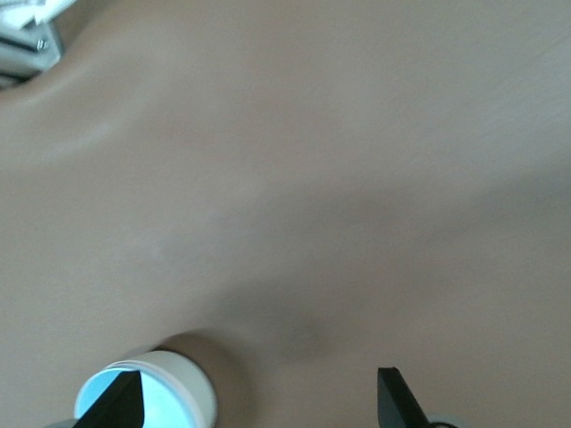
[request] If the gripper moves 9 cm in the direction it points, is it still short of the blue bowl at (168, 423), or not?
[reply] yes
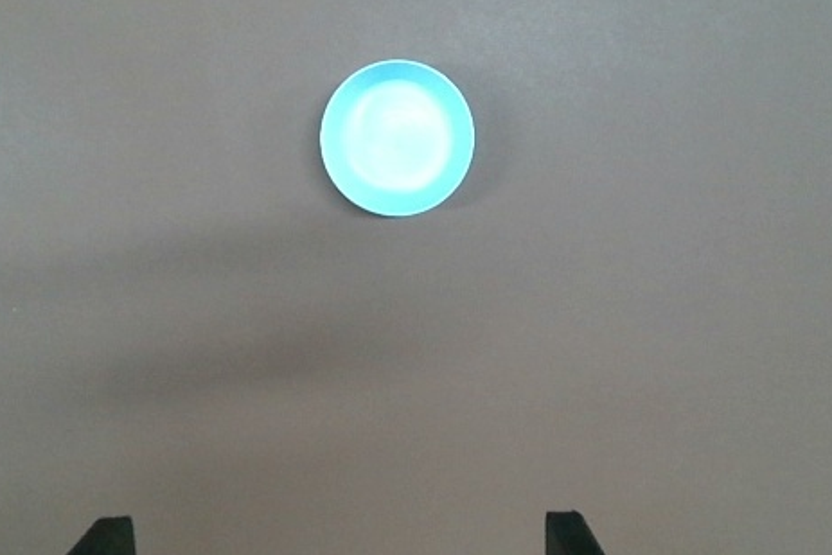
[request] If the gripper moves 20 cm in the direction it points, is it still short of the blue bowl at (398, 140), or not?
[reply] yes
